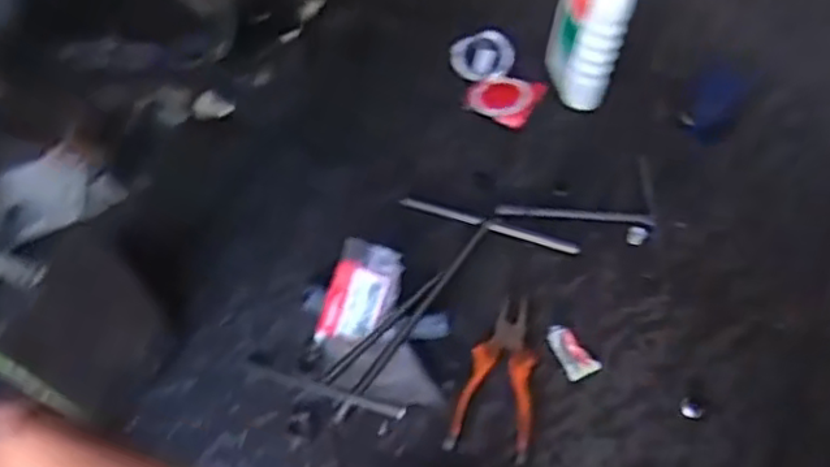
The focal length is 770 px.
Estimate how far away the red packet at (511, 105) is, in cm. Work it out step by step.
Edge pixels: (464, 97), (543, 97)
True size ~ 9.4 cm
Size in the image = 543 - 464 = 79 px
Distance from the camera = focal length * true size / size in the image = 770 * 9.4 / 79 = 91.6 cm
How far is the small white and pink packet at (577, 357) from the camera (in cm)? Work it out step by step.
Edge pixels: (556, 324), (587, 377)
True size ~ 5.8 cm
Size in the image = sqrt((587 - 556)**2 + (377 - 324)**2) = 61 px
Distance from the camera = focal length * true size / size in the image = 770 * 5.8 / 61 = 73.2 cm
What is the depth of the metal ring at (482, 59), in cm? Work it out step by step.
Edge pixels: (449, 54), (515, 54)
True size ~ 8.2 cm
Size in the image = 515 - 449 = 66 px
Distance from the camera = focal length * true size / size in the image = 770 * 8.2 / 66 = 95.7 cm
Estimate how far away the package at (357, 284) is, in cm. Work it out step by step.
Edge pixels: (355, 237), (319, 344)
True size ~ 10.5 cm
Size in the image = sqrt((355 - 319)**2 + (344 - 237)**2) = 113 px
Distance from the camera = focal length * true size / size in the image = 770 * 10.5 / 113 = 71.5 cm
